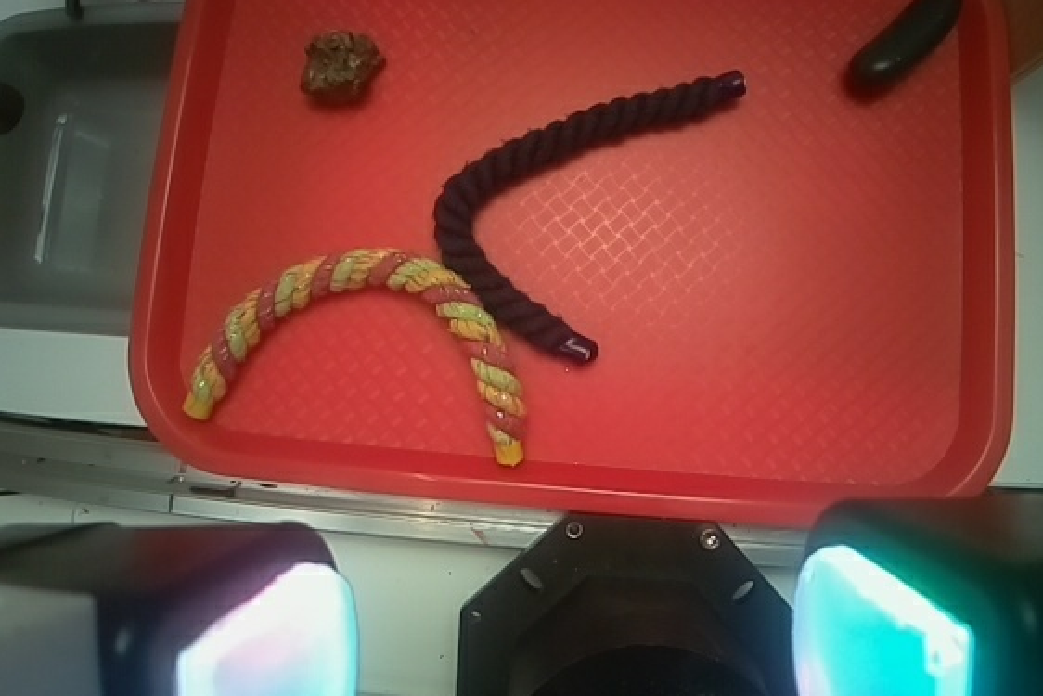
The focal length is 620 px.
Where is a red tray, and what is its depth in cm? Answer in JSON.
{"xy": [791, 379], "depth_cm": 28.1}
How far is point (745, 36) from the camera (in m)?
0.297
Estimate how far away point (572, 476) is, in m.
0.275
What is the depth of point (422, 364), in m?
0.286
